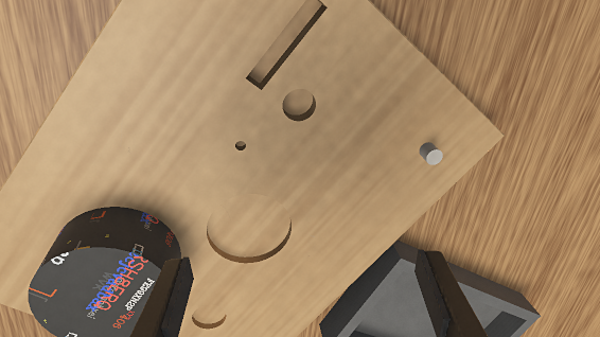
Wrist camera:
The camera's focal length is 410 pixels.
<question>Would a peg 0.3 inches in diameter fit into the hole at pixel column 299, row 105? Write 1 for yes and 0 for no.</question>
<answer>1</answer>
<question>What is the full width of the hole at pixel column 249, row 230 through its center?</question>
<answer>Roughly 1.5 inches</answer>
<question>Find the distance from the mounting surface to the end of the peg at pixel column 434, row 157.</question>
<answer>Roughly 0.3 inches</answer>
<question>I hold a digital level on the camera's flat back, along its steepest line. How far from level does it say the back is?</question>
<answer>Roughly 30 degrees</answer>
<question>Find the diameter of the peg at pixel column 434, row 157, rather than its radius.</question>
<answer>Roughly 0.3 inches</answer>
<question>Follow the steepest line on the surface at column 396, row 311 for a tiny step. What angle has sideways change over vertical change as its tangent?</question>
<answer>Roughly 90 degrees</answer>
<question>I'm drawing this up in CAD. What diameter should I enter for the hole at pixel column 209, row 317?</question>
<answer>Roughly 0.6 inches</answer>
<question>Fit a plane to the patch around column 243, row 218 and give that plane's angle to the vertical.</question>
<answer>Roughly 90 degrees</answer>
